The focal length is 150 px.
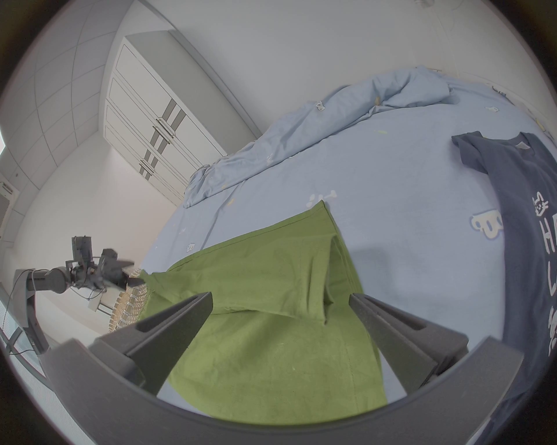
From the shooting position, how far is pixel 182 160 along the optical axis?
50.23 inches

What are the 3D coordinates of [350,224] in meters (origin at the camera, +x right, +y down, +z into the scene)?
(0.090, 0.002, 0.178)

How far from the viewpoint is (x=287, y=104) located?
3.642 ft

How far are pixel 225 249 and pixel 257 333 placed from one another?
0.191 meters

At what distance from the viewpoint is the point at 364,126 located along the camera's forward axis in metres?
0.318

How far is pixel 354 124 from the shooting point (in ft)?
1.167

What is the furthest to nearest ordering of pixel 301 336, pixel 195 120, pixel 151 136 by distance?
1. pixel 151 136
2. pixel 195 120
3. pixel 301 336

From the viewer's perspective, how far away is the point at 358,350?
0.298 feet

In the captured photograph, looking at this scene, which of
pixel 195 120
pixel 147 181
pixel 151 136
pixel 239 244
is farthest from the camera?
pixel 147 181

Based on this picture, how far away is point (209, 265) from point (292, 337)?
229mm

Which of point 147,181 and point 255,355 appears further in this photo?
point 147,181

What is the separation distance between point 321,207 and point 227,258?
0.191 m

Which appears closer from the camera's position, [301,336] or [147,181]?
[301,336]

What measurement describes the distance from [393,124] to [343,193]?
25.2 cm

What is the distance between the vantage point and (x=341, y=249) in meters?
0.161

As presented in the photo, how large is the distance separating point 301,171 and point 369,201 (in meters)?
0.188

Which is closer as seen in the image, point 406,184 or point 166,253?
point 406,184

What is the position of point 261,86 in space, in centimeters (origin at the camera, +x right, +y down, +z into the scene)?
(-15.1, -118.2, 102.1)

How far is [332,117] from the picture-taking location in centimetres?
36.0

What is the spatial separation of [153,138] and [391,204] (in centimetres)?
185.6

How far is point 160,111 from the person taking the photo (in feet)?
2.810

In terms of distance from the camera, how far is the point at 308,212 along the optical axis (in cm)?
23.3

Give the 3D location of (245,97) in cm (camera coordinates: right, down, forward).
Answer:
(-30.5, -116.1, 112.0)
